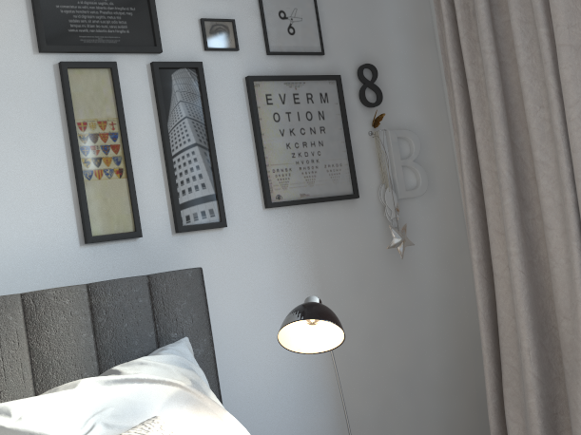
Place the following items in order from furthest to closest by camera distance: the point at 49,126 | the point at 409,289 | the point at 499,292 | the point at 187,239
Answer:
the point at 409,289, the point at 499,292, the point at 187,239, the point at 49,126

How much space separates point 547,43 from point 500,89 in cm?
19

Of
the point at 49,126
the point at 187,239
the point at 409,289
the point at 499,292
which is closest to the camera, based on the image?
the point at 49,126

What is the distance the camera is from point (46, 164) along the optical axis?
224 centimetres

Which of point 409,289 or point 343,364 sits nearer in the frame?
point 343,364

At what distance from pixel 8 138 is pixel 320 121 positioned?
102 cm

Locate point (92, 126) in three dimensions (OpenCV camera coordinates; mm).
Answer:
(-547, -251, 2321)

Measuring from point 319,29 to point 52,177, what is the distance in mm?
1056

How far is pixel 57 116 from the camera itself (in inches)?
89.8

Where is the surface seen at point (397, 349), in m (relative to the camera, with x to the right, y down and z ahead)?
(0.36, 0.44, 2.83)

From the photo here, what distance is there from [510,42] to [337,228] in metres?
0.78

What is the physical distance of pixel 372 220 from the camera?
2844mm

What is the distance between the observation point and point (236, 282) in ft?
8.27

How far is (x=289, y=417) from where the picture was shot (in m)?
2.56

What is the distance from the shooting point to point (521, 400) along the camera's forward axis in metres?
2.54

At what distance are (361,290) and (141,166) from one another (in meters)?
0.86

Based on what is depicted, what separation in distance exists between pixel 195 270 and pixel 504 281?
0.97 meters

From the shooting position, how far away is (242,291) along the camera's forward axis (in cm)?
253

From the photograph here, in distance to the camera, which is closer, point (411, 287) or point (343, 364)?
point (343, 364)

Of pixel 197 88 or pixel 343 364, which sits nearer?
pixel 197 88

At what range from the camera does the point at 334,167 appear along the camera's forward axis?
109 inches

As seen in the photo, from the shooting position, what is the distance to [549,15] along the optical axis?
2446mm

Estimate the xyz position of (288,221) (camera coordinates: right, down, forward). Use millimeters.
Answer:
(-7, 14, 2656)
